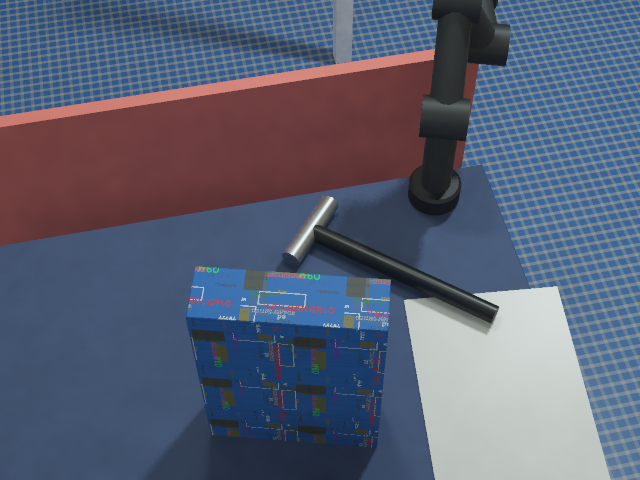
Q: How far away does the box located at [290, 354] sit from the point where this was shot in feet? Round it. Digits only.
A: 4
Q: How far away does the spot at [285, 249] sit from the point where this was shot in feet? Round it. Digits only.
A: 5
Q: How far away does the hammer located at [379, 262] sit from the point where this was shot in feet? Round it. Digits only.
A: 4
